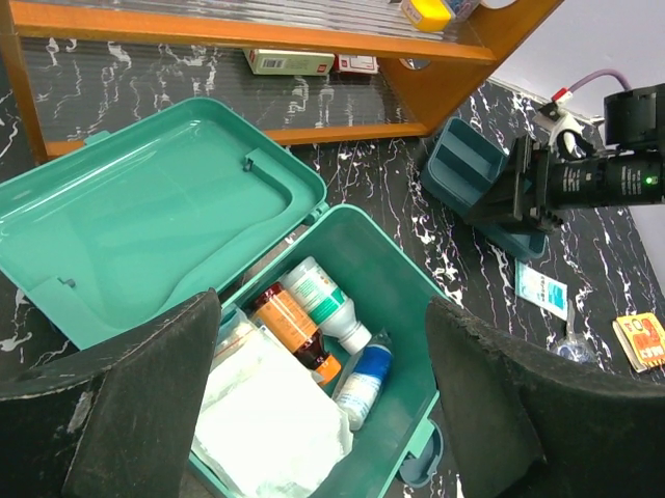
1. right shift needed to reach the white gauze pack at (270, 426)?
no
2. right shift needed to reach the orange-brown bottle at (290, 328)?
no
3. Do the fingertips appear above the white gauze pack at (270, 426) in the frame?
Yes.
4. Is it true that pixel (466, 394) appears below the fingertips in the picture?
Yes.
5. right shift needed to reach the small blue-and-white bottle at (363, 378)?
yes
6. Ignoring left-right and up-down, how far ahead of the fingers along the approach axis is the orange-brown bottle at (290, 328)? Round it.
Approx. 9 cm.
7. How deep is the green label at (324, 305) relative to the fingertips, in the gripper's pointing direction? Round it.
Something like 12 cm.
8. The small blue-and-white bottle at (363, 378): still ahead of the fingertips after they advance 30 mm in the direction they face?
yes
